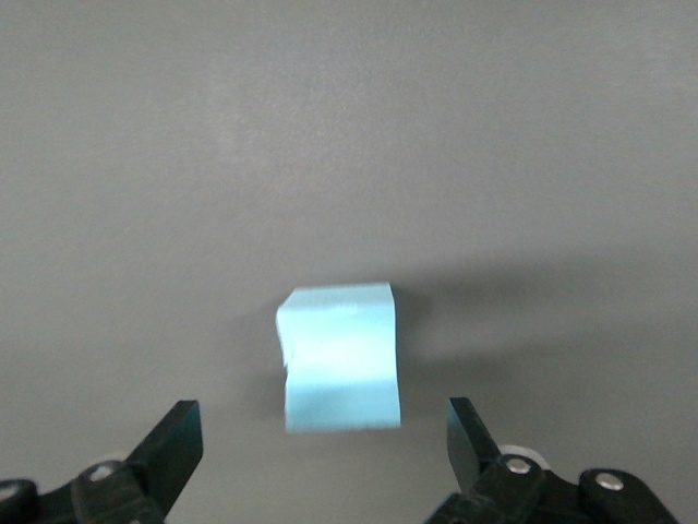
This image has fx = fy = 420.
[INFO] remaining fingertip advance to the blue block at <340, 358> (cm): 4.6
